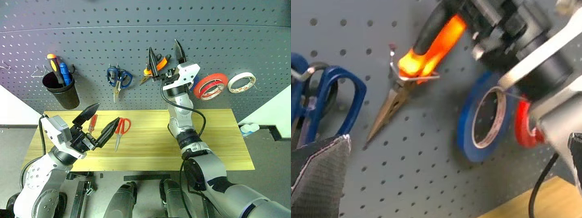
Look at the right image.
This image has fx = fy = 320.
Input: What is the direct line distance between the blue tape roll at pixel column 484, row 118 and the point at column 437, row 190?
A) 27 cm
B) 42 cm
C) 17 cm
D) 11 cm
Output: D) 11 cm
Input: distance camera the blue tape roll at pixel column 484, row 118
A) 42 cm
B) 22 cm
Output: A) 42 cm
Input: Please compute the straight-line distance between the point at column 309, row 153 and the point at column 566, row 78.
A) 6 cm
B) 3 cm
C) 11 cm
D) 22 cm
Output: D) 22 cm
Input: Tell me the distance from the camera to the point at column 437, row 190.
A) 10 cm
B) 41 cm
C) 5 cm
D) 21 cm
Output: B) 41 cm
Input: Out of the point at column 557, row 96 and the point at column 296, row 180, which is closer in?
A) the point at column 296, row 180
B) the point at column 557, row 96
Output: A) the point at column 296, row 180
